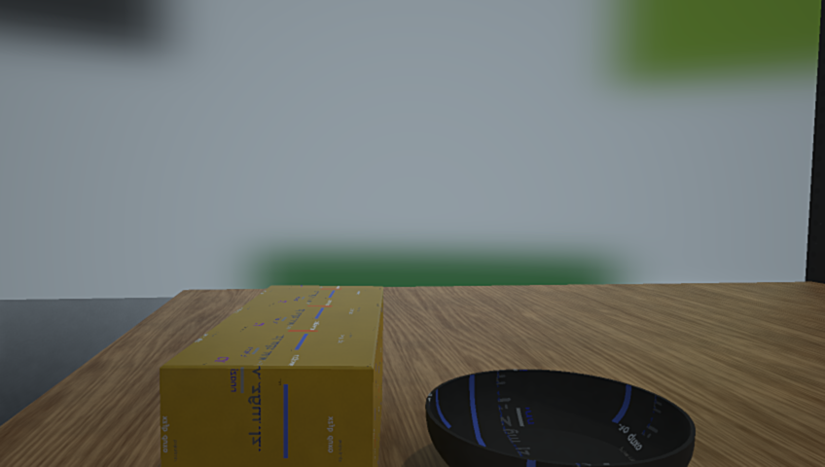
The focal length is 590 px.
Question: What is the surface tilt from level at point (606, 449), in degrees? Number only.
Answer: 1

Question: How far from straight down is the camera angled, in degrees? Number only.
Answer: 86

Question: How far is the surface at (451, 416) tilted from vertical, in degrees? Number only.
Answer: 34

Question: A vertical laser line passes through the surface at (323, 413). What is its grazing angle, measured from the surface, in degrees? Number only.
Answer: 0

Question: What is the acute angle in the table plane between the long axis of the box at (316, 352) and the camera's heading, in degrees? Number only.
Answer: 2

